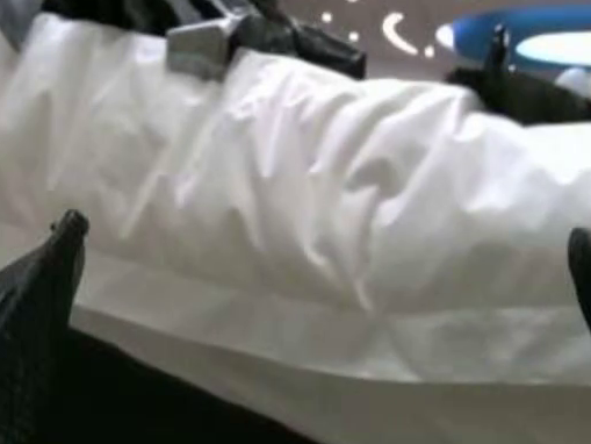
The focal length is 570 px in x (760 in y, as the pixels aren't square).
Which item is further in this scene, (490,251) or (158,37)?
(158,37)

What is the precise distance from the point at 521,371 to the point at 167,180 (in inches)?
11.28

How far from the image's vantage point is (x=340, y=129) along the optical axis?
1.457 ft

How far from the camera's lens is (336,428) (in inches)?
17.38

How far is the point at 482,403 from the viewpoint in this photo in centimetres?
38.1

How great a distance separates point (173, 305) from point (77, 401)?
0.601 feet

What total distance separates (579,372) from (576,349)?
0.011m

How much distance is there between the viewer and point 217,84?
0.488 m

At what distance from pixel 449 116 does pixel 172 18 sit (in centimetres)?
28.9

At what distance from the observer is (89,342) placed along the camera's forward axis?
0.547 meters

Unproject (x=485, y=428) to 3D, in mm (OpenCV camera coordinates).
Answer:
(132, 107, 388)

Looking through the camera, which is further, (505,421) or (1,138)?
(1,138)

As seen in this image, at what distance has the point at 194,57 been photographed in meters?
0.493

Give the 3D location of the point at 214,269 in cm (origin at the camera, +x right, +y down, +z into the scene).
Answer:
(-6.4, 2.8, 44.5)

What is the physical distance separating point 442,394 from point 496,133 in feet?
0.471

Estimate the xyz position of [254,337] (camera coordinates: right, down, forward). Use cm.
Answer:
(-3.1, 6.7, 43.6)

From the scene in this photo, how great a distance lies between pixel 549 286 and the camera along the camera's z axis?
352mm

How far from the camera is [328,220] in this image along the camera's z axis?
0.420 metres

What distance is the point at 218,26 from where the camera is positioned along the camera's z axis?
48.7 centimetres

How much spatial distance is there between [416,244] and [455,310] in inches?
1.69
